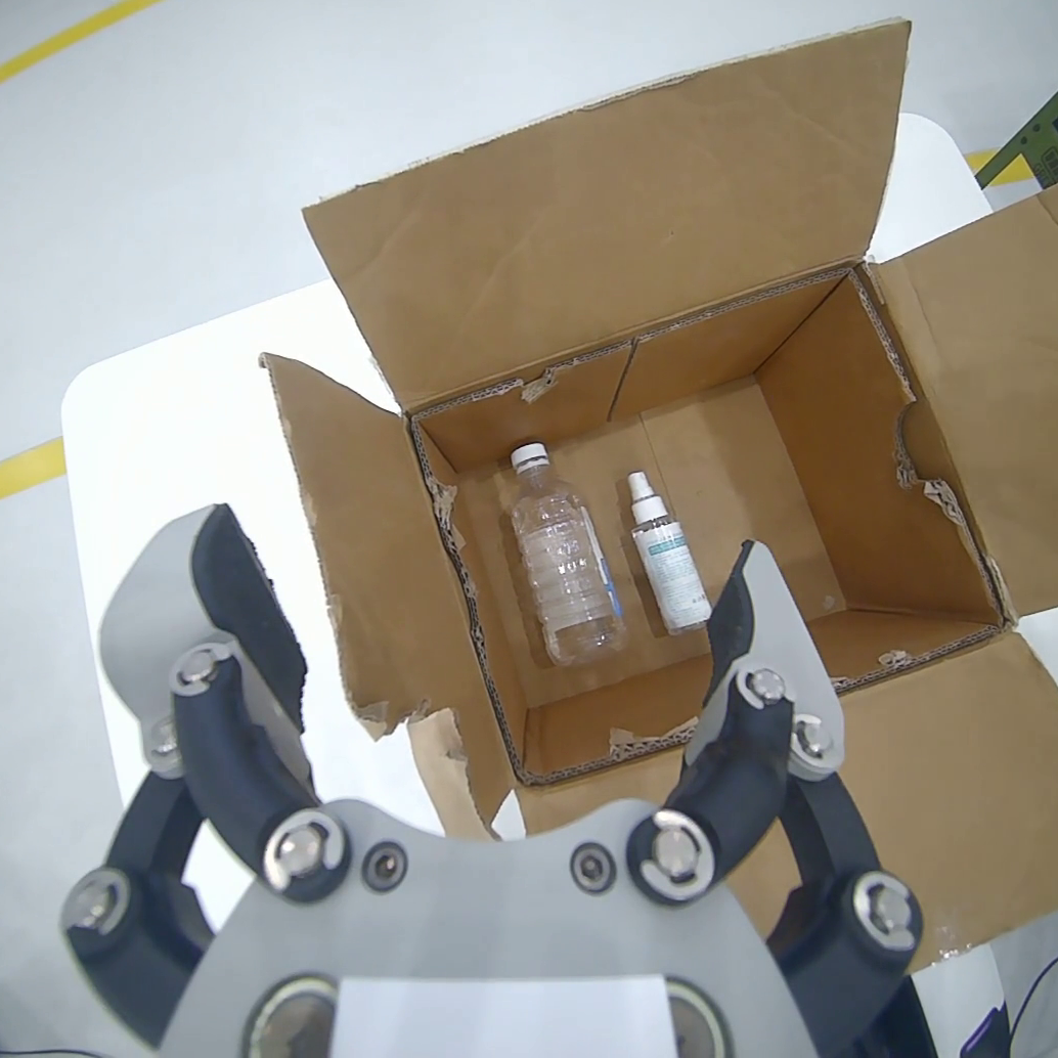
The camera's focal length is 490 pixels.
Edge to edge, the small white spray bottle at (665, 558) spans 0.039 m.
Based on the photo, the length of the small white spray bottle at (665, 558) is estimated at 0.138 m.
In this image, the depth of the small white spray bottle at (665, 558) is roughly 0.396 m.
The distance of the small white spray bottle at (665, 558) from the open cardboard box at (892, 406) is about 0.181 m.
